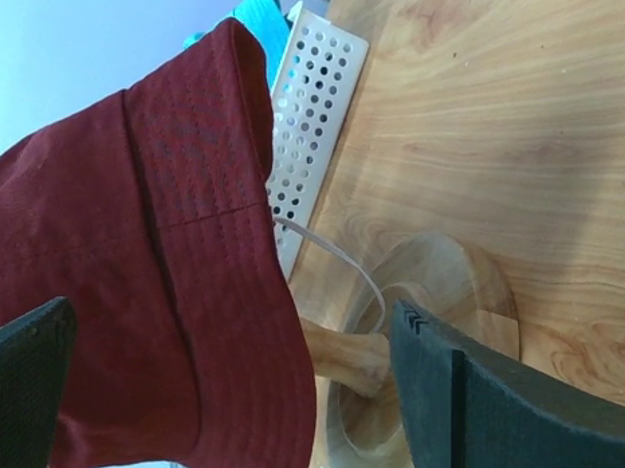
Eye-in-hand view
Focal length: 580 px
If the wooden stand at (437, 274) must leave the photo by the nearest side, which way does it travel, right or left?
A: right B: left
A
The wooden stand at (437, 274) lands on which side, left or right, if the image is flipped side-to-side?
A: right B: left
B
